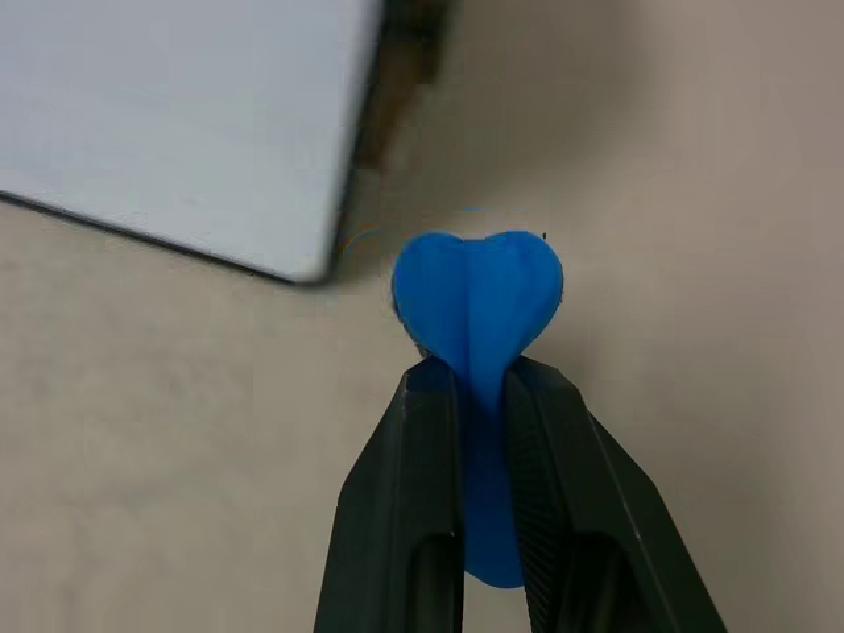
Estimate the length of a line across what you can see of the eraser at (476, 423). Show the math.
True size ≈ 6.2 cm
Endpoints: (476, 240), (476, 576)
Size in pixels = 576 − 240 = 336 px
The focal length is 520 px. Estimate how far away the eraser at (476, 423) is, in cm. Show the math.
Distance from the camera = focal length × true size / size in pixels = 520 × 6.2 / 336 = 9.6 cm
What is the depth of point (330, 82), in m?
0.121
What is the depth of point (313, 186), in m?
0.140
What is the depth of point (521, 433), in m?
0.078
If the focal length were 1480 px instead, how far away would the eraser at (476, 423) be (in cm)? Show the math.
Distance from the camera = focal length × true size / size in pixels = 1480 × 6.2 / 336 = 27.3 cm
